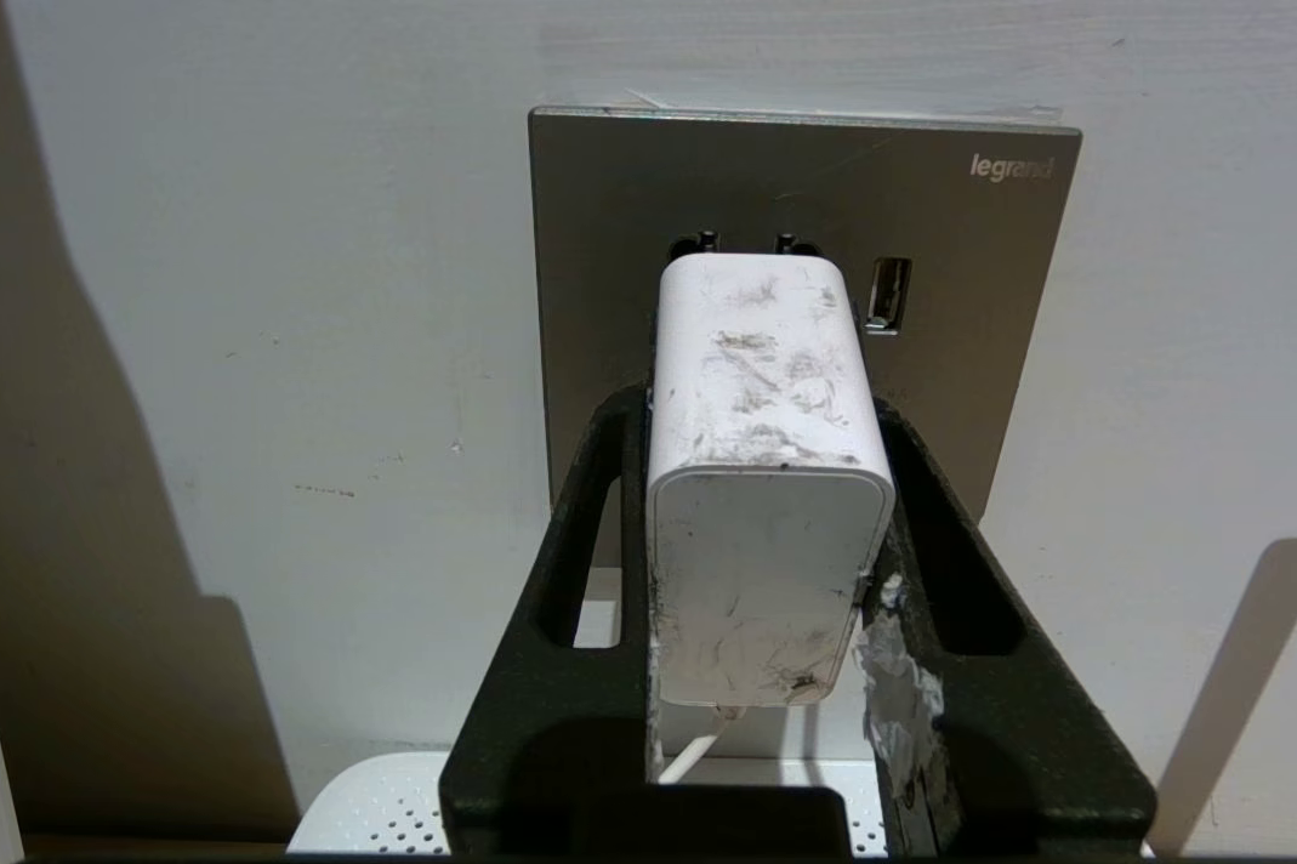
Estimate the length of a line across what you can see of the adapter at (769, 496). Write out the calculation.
True size ~ 3.0 cm
Endpoints: (646, 496), (894, 496)
Size in the image = 894 - 646 = 248 px
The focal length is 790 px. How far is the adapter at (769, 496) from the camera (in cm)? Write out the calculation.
Distance = focal length * true size / size in the image = 790 * 3.0 / 248 = 9.6 cm
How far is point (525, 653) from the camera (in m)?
0.081
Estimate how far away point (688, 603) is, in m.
0.106
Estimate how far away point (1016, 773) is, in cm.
7.0
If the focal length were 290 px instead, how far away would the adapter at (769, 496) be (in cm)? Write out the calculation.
Distance = focal length * true size / size in the image = 290 * 3.0 / 248 = 3.5 cm
